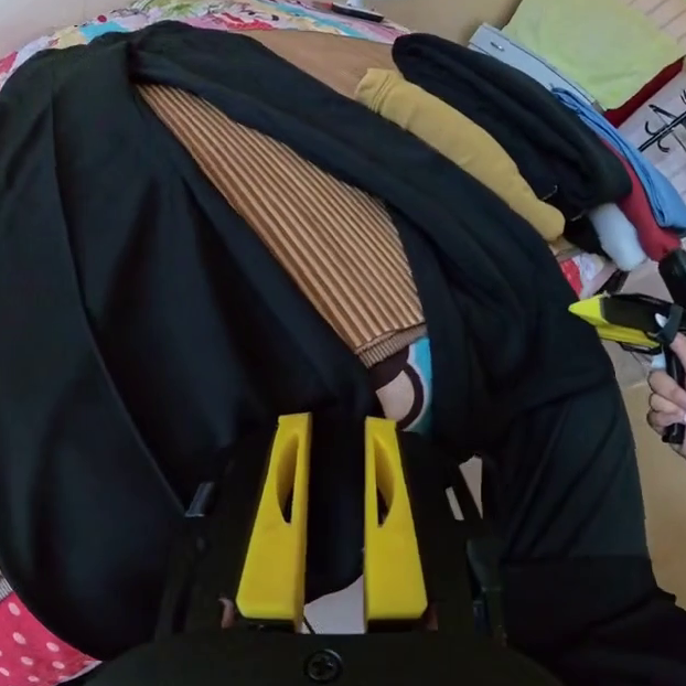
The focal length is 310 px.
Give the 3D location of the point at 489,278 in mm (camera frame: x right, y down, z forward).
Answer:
(112, -54, 230)

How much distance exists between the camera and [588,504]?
0.24 metres

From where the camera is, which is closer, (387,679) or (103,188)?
(387,679)

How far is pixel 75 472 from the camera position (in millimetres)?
105

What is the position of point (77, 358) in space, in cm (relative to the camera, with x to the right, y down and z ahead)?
(-13.1, -0.1, 12.2)

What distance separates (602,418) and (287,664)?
1.249 feet

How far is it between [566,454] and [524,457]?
1.93 inches

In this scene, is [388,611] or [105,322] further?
[105,322]

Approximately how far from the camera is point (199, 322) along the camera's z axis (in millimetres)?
142

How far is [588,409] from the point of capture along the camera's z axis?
27.4 cm

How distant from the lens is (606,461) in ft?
0.83

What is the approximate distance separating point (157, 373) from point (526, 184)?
481 millimetres

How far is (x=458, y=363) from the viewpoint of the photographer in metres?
0.20

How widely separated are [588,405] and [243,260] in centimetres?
35.3

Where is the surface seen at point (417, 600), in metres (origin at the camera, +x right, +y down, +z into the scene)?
(0.017, 0.055, 0.051)

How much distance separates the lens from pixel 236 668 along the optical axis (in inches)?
1.24

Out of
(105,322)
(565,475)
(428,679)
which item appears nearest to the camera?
(428,679)

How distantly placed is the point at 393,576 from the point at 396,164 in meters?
0.30

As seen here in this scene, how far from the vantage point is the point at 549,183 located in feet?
1.22

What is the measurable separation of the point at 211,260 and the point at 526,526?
36.1 centimetres

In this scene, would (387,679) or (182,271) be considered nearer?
(387,679)

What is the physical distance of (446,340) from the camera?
0.20 meters

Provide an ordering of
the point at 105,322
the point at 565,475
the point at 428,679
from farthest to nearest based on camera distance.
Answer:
the point at 565,475
the point at 105,322
the point at 428,679
